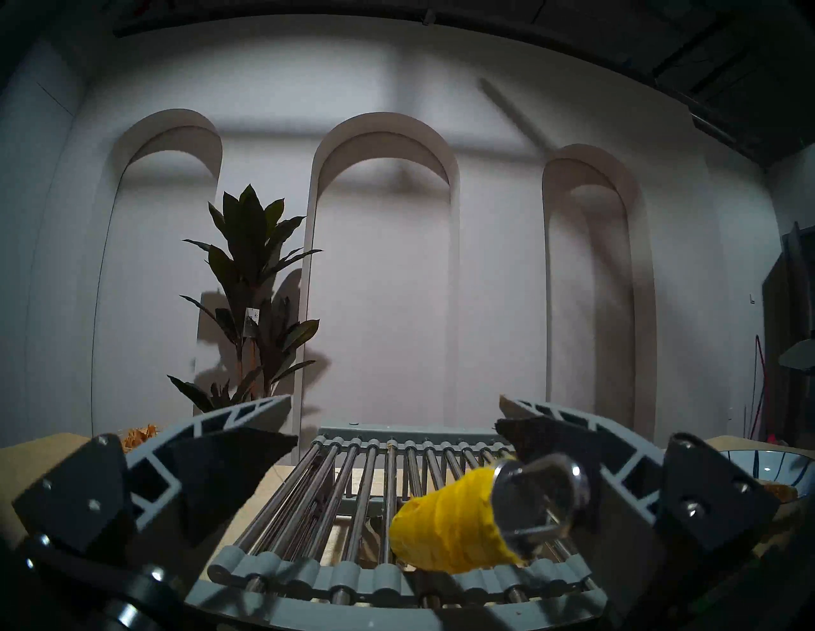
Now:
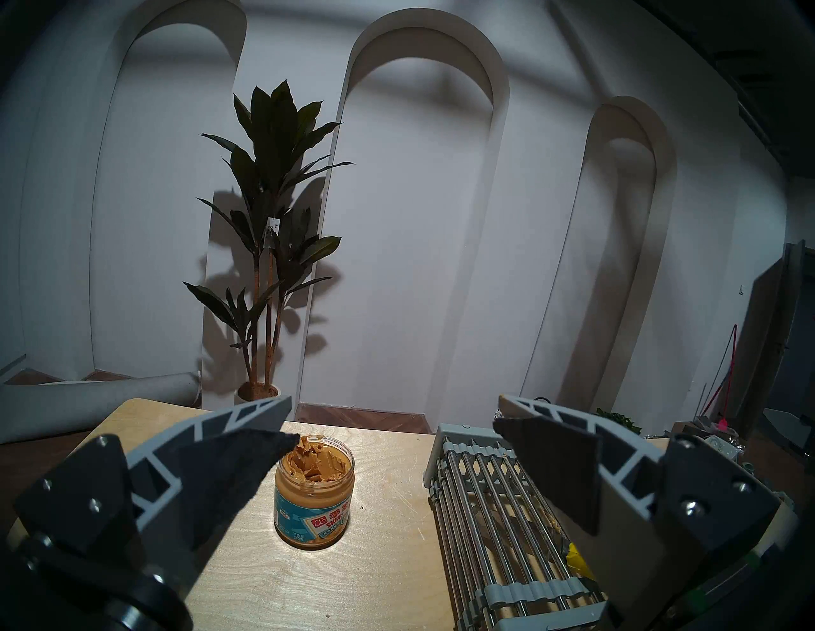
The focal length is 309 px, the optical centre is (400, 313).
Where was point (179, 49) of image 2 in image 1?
[168, 172]
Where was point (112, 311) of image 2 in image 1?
[111, 416]
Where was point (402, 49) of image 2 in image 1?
[361, 153]
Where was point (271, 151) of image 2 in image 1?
[245, 248]
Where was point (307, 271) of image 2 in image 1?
[291, 358]
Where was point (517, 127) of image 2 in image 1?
[472, 197]
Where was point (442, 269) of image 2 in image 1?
[430, 341]
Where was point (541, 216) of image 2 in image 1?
[515, 271]
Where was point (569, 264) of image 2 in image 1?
[561, 314]
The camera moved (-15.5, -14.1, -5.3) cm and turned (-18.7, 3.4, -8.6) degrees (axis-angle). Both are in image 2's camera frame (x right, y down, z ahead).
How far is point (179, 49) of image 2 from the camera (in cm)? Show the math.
Match in image 1: (168, 172)
Lens distortion: too large to triangulate
Depth by eye ≈ 123.4 cm
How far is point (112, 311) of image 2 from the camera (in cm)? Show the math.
Match in image 1: (111, 416)
Lens distortion: too large to triangulate
Depth by eye ≈ 151.5 cm
